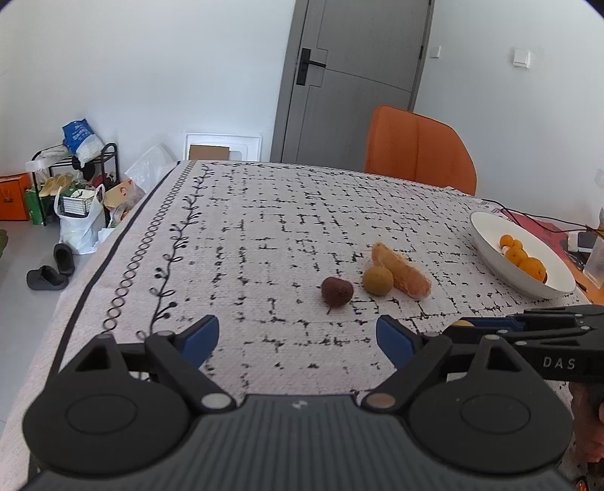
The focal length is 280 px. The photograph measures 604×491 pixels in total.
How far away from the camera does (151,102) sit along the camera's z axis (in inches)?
52.20

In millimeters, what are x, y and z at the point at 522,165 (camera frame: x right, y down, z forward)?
(918, -358, 845)

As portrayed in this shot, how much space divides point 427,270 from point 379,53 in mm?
1692

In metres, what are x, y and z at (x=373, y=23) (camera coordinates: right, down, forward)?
(0.452, -1.394, 1.247)

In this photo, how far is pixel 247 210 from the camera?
0.331m

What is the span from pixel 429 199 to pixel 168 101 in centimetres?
154.8

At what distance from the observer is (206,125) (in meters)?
1.483

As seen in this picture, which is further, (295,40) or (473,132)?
(295,40)

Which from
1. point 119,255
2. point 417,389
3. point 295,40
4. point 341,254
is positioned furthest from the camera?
point 295,40

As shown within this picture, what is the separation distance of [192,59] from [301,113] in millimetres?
739

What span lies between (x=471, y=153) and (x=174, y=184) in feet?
4.446

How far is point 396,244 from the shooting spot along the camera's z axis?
0.316 meters

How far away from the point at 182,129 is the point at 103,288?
1588 mm

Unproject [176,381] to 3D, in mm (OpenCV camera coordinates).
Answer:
(-32, 34, 63)

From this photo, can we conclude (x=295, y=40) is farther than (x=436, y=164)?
Yes

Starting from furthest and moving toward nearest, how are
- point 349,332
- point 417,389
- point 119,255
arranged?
point 119,255
point 349,332
point 417,389

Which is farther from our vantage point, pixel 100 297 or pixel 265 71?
pixel 265 71

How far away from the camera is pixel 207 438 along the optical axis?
45mm

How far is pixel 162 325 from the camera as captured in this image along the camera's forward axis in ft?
0.565

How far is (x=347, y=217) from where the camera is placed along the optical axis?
350 millimetres

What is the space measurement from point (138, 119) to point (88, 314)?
1.684 m

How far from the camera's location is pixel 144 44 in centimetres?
110.3

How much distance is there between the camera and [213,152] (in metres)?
1.534
